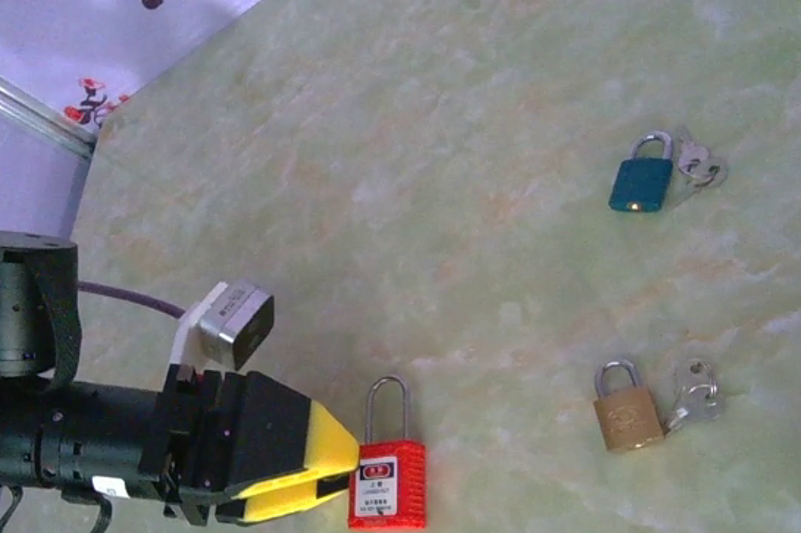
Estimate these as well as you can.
Operator: Viewed from the camera, which direction does the blue padlock at (643, 179) move if it trades places with the red padlock at (387, 485): right or left? Format: JSON
Robot: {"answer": "left"}
Operator: If someone looks at a mirrored copy of this photo, which side, left or right, should they search for the blue padlock at (643, 179)? Format: JSON
Robot: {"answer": "left"}
Operator: Which of the small silver key at (698, 403) or the red padlock at (387, 485) has the larger y coordinate if y increases upward in the image? Format: JSON
Robot: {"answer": "the small silver key"}
Operator: If a person looks straight into the lens, is the brass padlock at (626, 411) on their right side relative to the red padlock at (387, 485)? Format: JSON
Robot: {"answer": "no"}
Operator: Would lifting the small silver key at (698, 403) straight up in the picture leave it on the left side of the image? Format: JSON
Robot: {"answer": "no"}
